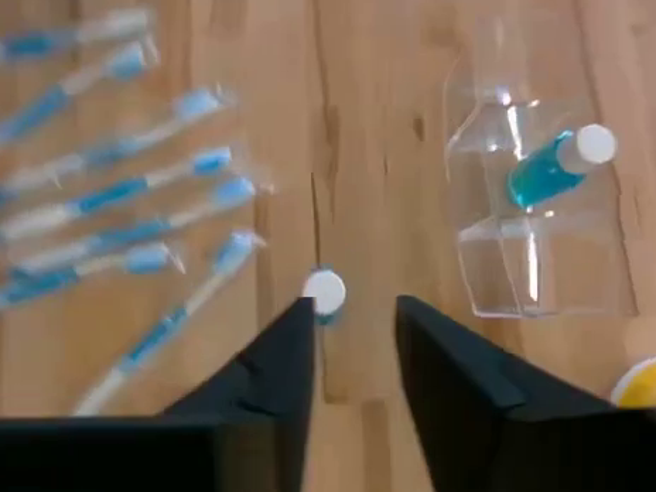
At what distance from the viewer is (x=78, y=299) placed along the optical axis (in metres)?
0.326

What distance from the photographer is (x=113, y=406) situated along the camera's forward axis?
0.320 metres

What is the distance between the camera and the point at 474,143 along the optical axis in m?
0.349

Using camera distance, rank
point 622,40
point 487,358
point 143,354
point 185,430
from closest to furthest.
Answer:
point 185,430 < point 487,358 < point 143,354 < point 622,40

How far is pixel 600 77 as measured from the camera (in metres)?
0.356

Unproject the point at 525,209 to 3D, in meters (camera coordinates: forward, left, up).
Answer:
(0.344, -0.147, 0.027)

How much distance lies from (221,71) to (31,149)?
15.1 centimetres

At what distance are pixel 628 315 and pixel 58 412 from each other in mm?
416

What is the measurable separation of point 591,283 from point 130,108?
1.200 feet

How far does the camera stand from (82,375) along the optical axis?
0.322 m

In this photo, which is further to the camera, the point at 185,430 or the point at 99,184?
the point at 99,184

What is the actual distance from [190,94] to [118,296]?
15.9 centimetres

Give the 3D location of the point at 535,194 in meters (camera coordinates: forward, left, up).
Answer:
(0.319, -0.143, 0.036)

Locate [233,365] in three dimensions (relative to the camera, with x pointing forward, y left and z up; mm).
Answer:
(71, 15, -19)

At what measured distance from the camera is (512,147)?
0.348 metres

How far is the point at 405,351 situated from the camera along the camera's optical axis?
0.319ft

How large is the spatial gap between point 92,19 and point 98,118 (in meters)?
0.080

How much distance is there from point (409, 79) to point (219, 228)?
0.184 meters

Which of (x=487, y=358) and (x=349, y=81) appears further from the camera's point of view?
(x=349, y=81)

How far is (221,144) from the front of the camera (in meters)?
0.339

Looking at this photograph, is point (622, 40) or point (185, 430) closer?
point (185, 430)

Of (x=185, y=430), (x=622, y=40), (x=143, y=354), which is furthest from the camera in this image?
(x=622, y=40)

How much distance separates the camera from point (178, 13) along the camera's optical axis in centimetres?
35.2
